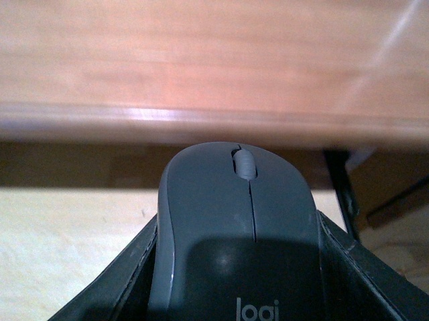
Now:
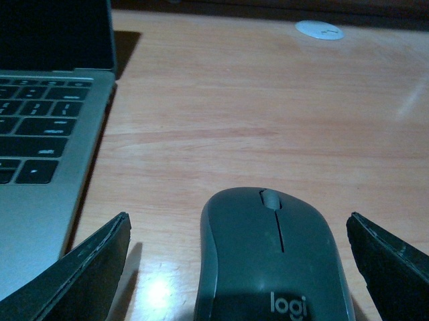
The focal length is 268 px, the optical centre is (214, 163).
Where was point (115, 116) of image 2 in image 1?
out of view
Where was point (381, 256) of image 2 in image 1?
on the gripper
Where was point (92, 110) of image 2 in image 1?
out of view
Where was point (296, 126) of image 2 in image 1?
out of view
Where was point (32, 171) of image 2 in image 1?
out of view
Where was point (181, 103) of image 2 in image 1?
out of view
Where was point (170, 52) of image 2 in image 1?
out of view
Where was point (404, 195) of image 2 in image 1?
out of view
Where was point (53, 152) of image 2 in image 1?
out of view
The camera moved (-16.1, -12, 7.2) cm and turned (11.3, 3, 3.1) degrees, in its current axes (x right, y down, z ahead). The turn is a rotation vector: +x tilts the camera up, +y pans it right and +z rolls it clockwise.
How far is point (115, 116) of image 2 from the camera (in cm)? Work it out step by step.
Match in image 1: out of view, so can't triangulate
Depth by eye ≈ 19.6 cm
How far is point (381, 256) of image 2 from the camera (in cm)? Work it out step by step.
Match in image 1: it moves with the camera, so can't triangulate
Depth by eye ≈ 8.3 cm
